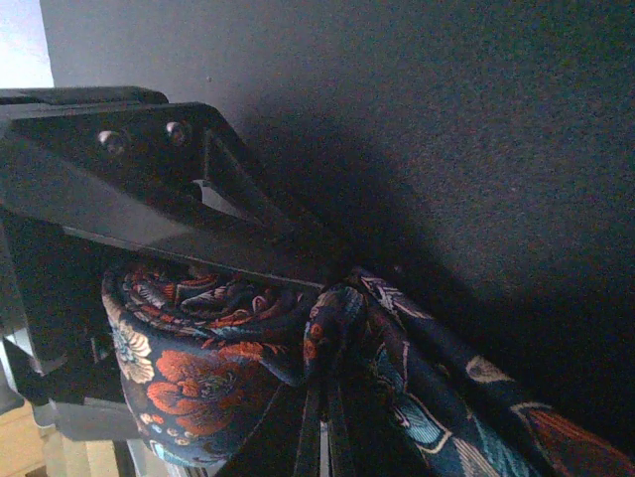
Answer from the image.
[request] i need the depth for pixel column 399, row 274
Roughly is fine. Write numbers in words.
[reply] eighty-eight millimetres
[request] Which is further off, pixel column 305, row 85 or pixel column 301, row 433?
[reply] pixel column 305, row 85
[request] distance between pixel column 135, row 463 and pixel column 309, row 148? Roughly is fine. Write numbers in words.
[reply] seven hundred ninety-five millimetres
[request] How far back from the lens is pixel column 158, row 157? Roughly is fine. Write numbers in words.
[reply] one hundred ten millimetres
[request] State how much farther from the camera pixel column 135, row 463 is than pixel column 309, row 148. Roughly is fine. Write numbers in words.
[reply] five hundred eighty-nine millimetres
[request] how far away is pixel column 99, row 278 from the camera in this shot
Roughly is fine. Write numbers in words.
[reply] one hundred twelve millimetres
